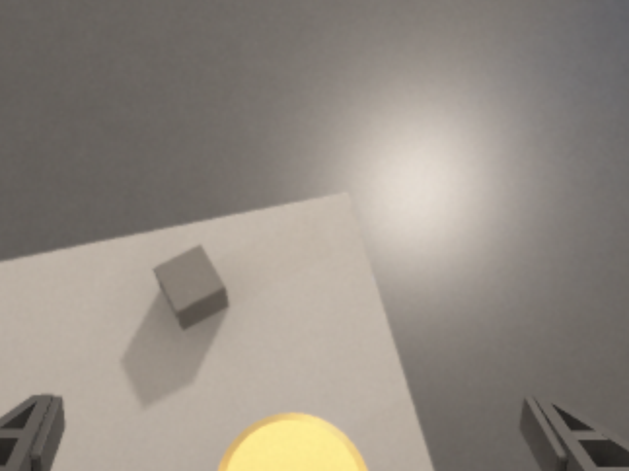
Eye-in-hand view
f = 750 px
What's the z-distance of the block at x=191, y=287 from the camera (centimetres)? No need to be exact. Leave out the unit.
45
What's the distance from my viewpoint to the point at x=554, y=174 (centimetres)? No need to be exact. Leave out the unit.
148
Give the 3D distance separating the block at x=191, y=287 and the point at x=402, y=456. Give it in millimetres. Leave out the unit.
157
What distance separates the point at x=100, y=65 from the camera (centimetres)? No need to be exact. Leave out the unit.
157
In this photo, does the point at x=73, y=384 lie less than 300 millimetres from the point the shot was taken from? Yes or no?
no
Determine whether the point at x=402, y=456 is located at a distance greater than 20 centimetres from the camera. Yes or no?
yes
